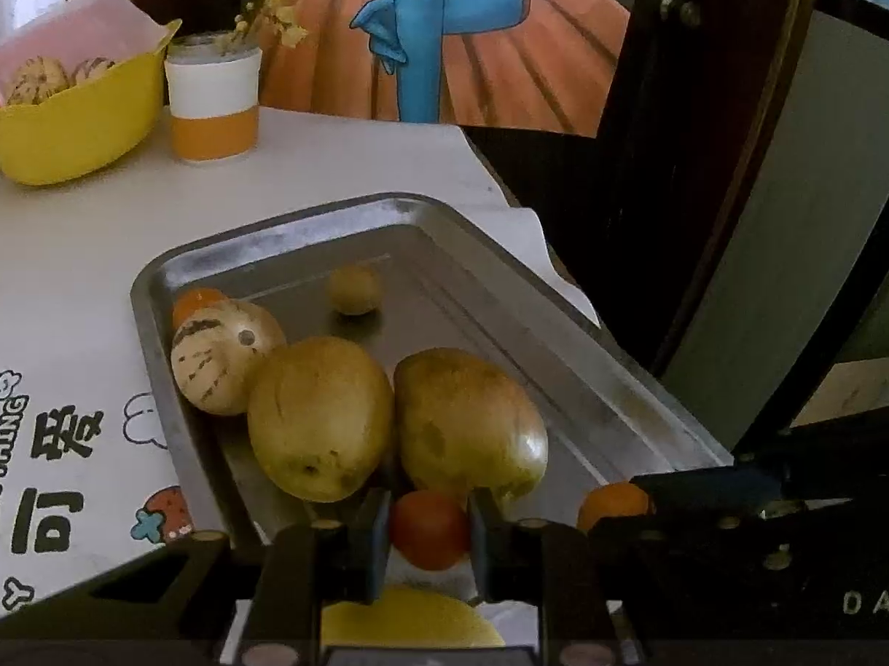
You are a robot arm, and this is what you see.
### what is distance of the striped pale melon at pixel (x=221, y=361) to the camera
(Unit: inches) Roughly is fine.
8 inches.

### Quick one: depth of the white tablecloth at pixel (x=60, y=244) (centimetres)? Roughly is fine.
31 centimetres.

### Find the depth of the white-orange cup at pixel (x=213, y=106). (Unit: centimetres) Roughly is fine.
37 centimetres.

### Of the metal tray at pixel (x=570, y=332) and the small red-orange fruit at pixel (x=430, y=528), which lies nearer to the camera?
The small red-orange fruit.

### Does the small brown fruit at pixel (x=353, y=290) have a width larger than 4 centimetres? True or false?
False.

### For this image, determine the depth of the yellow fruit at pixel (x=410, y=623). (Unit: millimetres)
124 millimetres.

